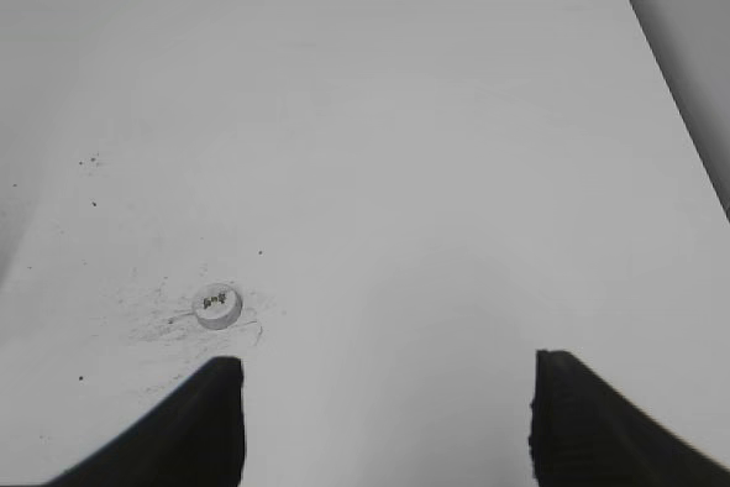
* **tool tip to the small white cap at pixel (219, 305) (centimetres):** 30
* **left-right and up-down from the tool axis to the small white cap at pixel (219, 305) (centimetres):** left by 11 and down by 11
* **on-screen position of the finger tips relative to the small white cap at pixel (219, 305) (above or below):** below
